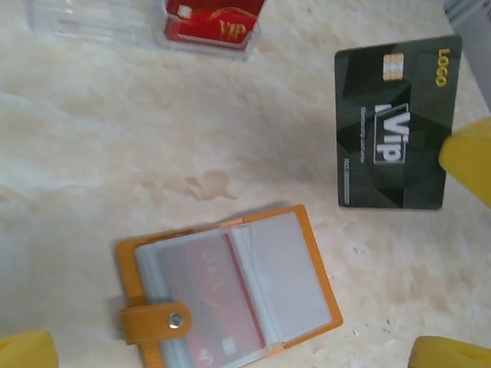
- is the card holder at (227,294) more than 6 cm across
- Yes
- Express, in the camera's frame, the shift needed to bring the red card at (203,273) to the location of the shiny round metal snap at (175,320): left/right, up/down, forward/back.
- Left 1.5 cm, down 2.5 cm and back 2.8 cm
